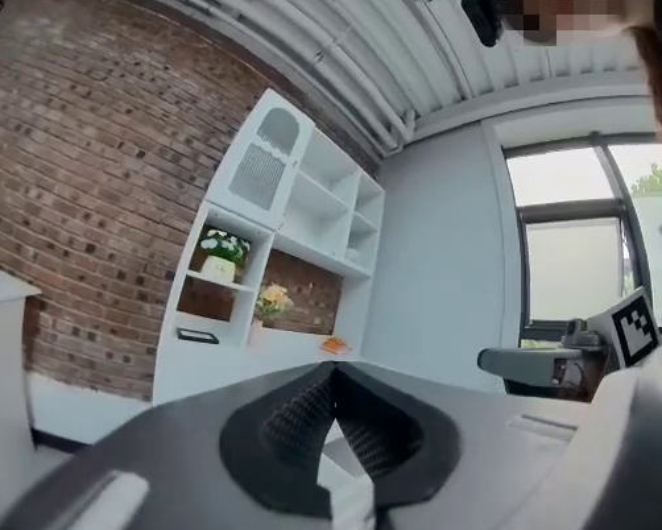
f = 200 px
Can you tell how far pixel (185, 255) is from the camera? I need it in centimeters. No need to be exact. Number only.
57

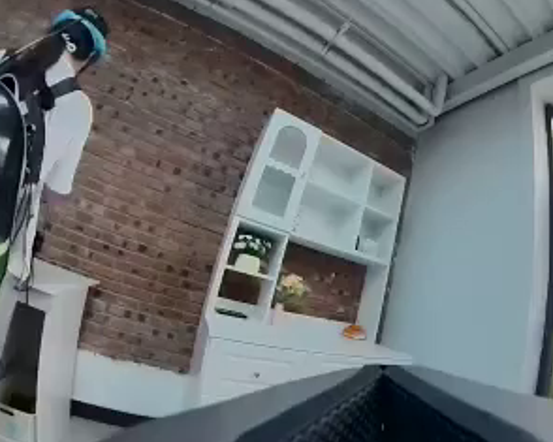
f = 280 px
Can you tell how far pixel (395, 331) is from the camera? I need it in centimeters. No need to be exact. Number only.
183

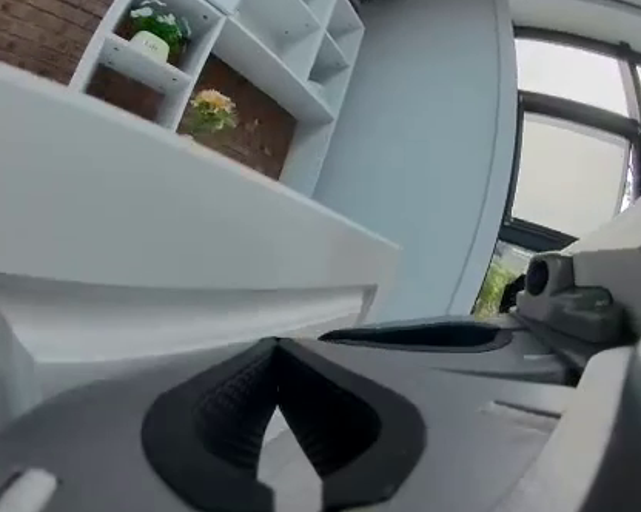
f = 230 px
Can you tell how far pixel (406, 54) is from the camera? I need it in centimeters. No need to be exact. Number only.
118

